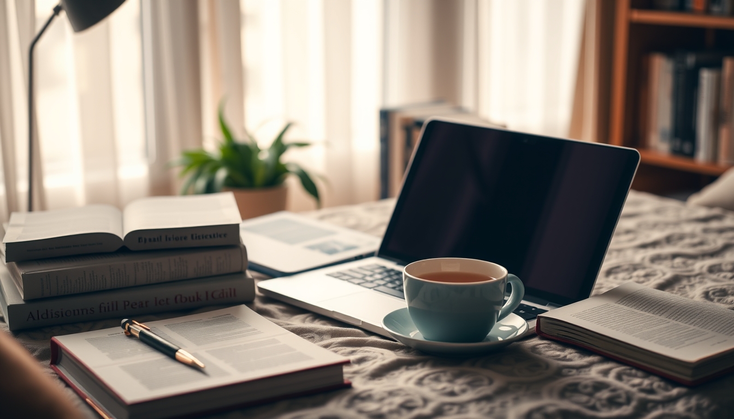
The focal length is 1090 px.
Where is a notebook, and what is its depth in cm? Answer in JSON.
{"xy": [484, 221], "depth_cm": 116.0}
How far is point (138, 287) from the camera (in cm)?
106.9
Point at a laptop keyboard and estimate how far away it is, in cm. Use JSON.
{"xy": [395, 285], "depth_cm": 112.9}
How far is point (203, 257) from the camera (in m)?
1.086
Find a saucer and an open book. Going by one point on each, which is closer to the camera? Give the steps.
Saucer: at (450, 348), depth: about 95.0 cm
Open book: at (124, 227), depth: about 110.0 cm
Depths: 95.0 < 110.0
Closer to the camera: saucer
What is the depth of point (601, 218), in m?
1.059
